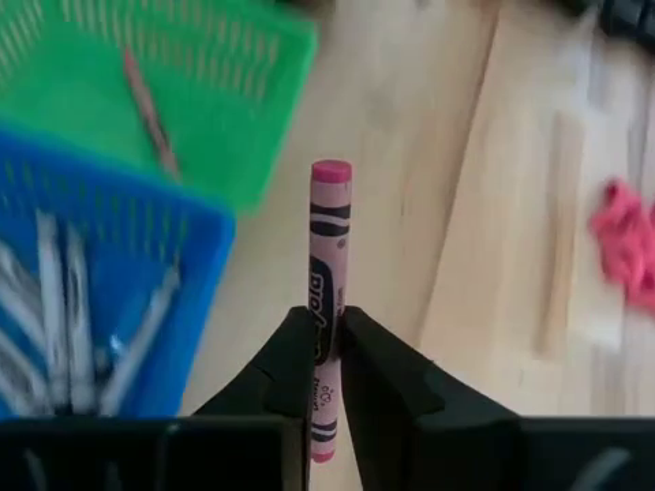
Is the surface at column 511, row 396 or the surface at column 3, row 152 the nearer one?
surface at column 3, row 152
Is the surface at column 66, row 246 or the surface at column 438, row 397 the nearer one?
surface at column 438, row 397
Is the surface at column 77, row 304 or the surface at column 505, row 29 the nearer one?
surface at column 77, row 304
Depth of the surface at column 86, row 412 from the viewer? [cm] Number only.
15.8
How much distance lies between the surface at column 511, row 396 and the surface at column 3, row 152, point to point? [cm] Number only.
27.1
How far does the surface at column 77, row 304 sit from the surface at column 66, row 246? [cm] Number only.
2.9
